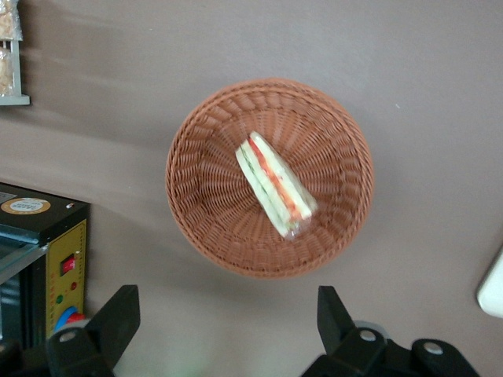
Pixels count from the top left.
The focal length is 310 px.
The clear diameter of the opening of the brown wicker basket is 27 centimeters.
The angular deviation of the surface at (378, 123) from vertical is 90 deg.
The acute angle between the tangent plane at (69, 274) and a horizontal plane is 89 deg.
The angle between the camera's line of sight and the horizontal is 73 deg.
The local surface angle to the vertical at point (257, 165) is 44 deg.
